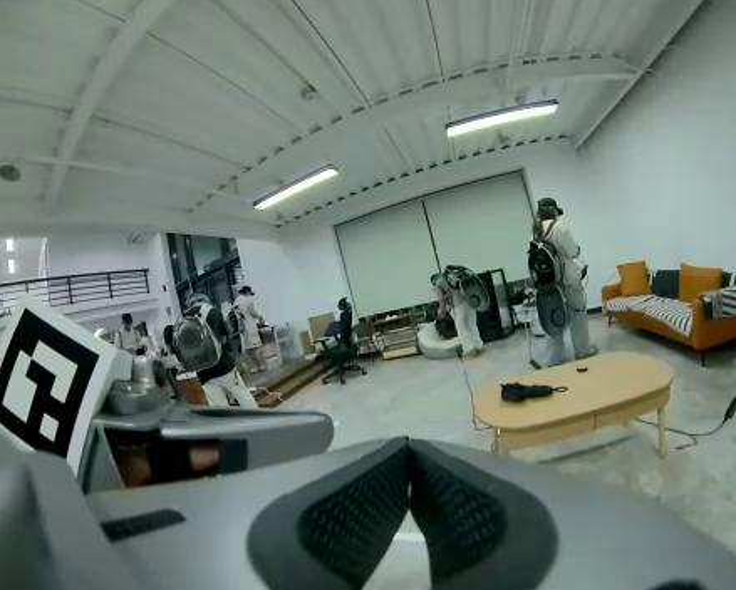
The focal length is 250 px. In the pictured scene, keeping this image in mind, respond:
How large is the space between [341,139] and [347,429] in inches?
107.44

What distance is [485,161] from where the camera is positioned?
11.744ft

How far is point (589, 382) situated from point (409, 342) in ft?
10.501

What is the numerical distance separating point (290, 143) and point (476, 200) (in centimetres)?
294.6

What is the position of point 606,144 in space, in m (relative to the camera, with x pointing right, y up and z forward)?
(3.052, 2.144, 2.251)

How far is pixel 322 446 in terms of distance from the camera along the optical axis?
145 millimetres

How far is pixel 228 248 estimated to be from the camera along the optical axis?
6.109 meters

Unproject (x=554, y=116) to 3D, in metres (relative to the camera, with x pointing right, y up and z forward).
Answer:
(2.359, 2.499, 2.485)

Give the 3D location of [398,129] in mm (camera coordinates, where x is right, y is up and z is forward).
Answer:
(293, 1931, 2697)

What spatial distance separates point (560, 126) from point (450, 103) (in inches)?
89.86

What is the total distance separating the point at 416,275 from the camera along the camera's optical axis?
4290 millimetres

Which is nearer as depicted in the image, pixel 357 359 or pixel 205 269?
pixel 357 359

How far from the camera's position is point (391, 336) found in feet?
13.736

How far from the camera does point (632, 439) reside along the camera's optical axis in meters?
0.768

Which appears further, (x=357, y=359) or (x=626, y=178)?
(x=357, y=359)

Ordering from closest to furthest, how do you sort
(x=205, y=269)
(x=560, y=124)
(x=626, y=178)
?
(x=626, y=178) → (x=560, y=124) → (x=205, y=269)

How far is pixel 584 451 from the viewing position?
890mm

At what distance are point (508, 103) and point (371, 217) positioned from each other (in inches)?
110.84

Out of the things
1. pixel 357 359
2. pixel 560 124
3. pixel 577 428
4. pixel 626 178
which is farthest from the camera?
pixel 357 359

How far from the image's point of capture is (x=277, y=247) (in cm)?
508.8

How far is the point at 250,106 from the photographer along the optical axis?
1.883 m

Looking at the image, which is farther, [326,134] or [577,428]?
[326,134]

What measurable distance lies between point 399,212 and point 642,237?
366.4 centimetres
